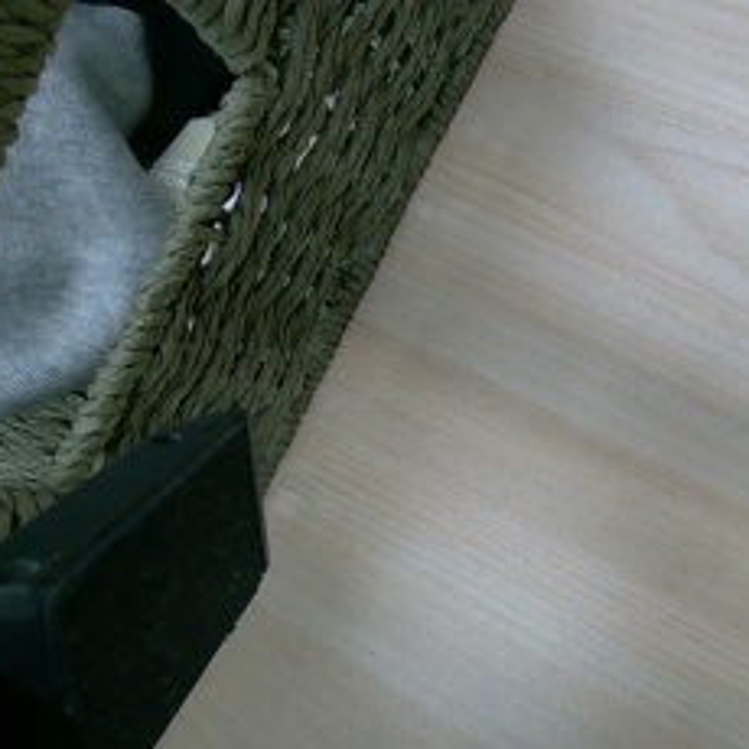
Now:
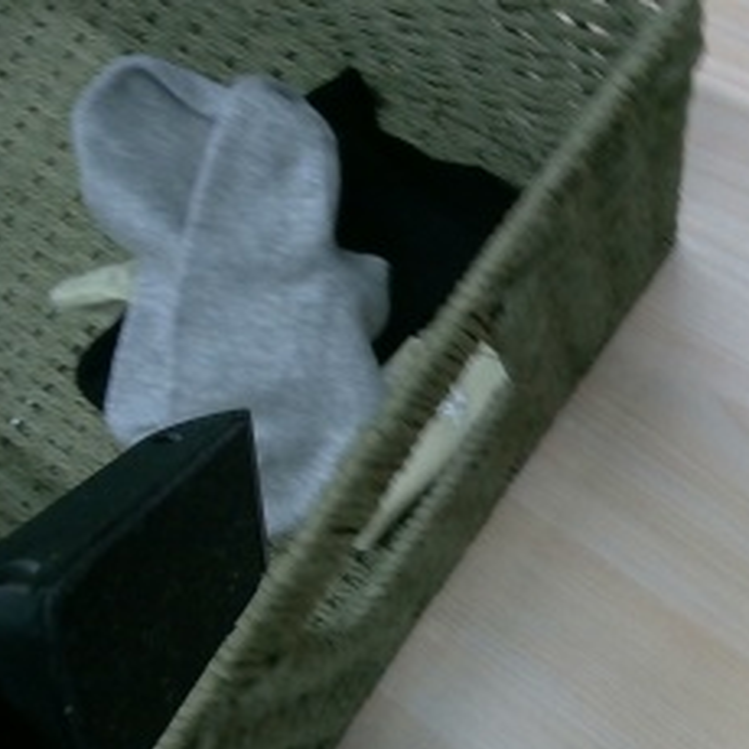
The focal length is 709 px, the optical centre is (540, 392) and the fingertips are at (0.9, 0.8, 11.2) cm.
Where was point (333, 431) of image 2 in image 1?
[88, 251]
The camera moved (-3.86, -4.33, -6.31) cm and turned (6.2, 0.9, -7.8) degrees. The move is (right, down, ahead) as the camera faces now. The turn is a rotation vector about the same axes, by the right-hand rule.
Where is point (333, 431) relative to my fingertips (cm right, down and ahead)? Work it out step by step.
In image 1: (88, 251)
Lens distortion: small
Without the rotation = (88, 251) rotated by (-6.2, -0.9, 7.8) degrees = (99, 268)
Parallax in x = 99 - 333 = -234 px
Pixels from centre = 99 - 540 = -441 px
Depth = (focal length * move right - pixels from centre * move ahead) / parallax = (709 * (-3.86) - (-441) * (-6.31)) / (-234) = (-2736.74 - 2782.71) / (-234) = -5519.45 / (-234) = 23.6 cm
Right of the camera = (x - centre x) * depth / focal length = (333 - 540) * 23.6 / 709 = -6.9 cm
Down from the camera = (y - centre y) * depth / focal length = (431 - 392) * 23.6 / 709 = 1.3 cm
Offset = (right, down, depth) - fingertips = (-6.9, 1.3, 23.6) - (0.9, 0.8, 11.2) = (-7.8, 0.5, 12.4) cm
Would closing now pinch that exact spot? no
